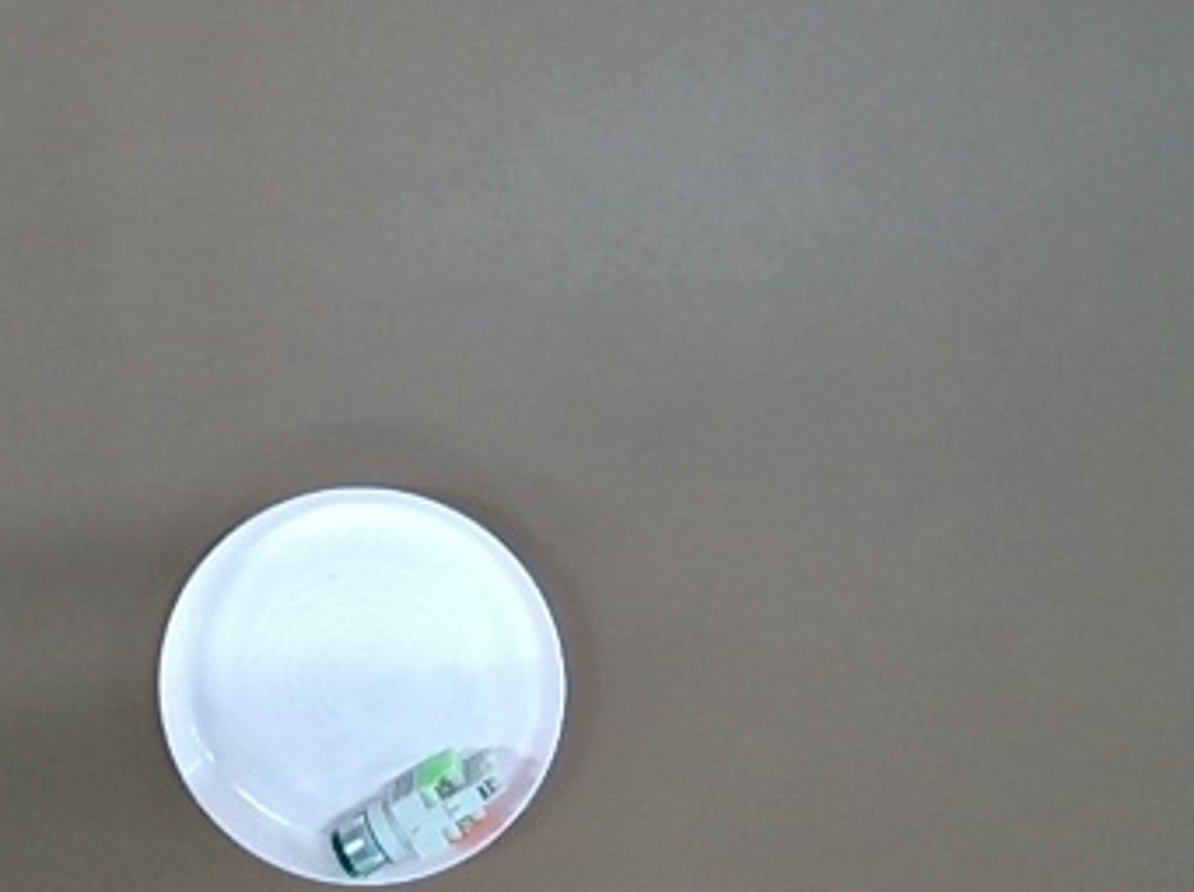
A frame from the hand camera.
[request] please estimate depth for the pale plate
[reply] 62.4 cm
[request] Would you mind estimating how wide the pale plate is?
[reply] 18.5 cm
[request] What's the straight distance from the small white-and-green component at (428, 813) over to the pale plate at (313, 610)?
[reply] 10.5 cm
